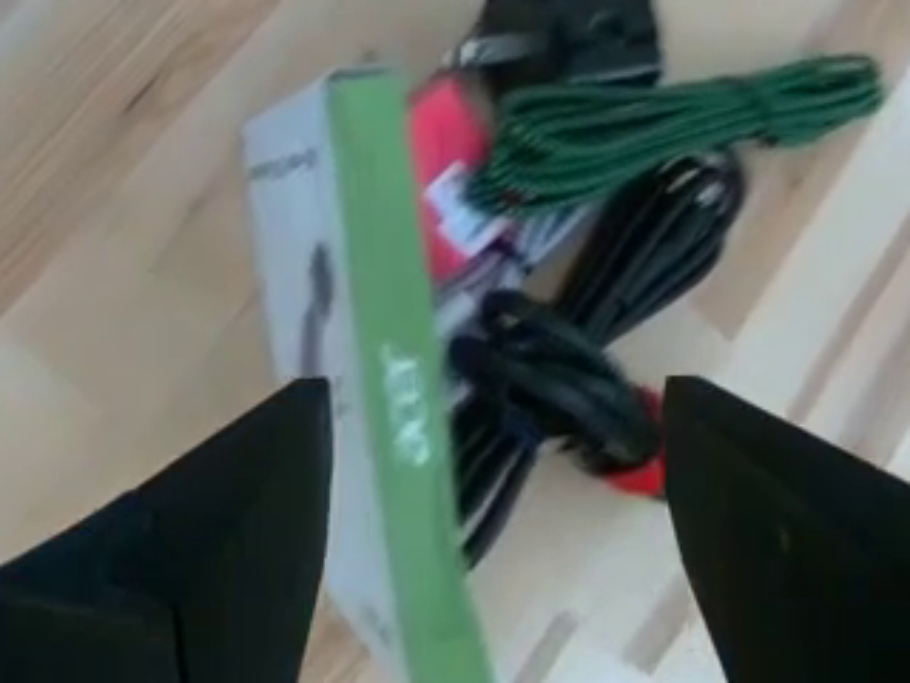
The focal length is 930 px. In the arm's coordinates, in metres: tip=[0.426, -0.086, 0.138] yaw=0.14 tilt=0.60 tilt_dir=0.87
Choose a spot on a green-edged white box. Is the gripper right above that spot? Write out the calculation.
Green-edged white box: pixel (336, 212)
Where the gripper would land: (213, 351)
Error right in the image ≈ 0.000 m
Error up in the image ≈ 0.029 m
Image right, in the arm's axes = (cos(yaw), sin(yaw)) = (cos(0.14), sin(0.14)) = (0.990, 0.140)
Image up, in the arm's axes = (-sin(yaw), cos(yaw)) = (-0.140, 0.990)
Move = error right × image right + error up × image up = 0.000 × (0.990, 0.140) + 0.029 × (-0.140, 0.990) = (-0.004, 0.029) m
Goal = tip + move = (0.426, -0.086) + (-0.004, 0.029) = (0.422, -0.057) m
Length of the move = √((-0.004)² + 0.029²) = 0.029 m
Lined up (within 0.02 m)? 0.029 ≥ 0.02, so no
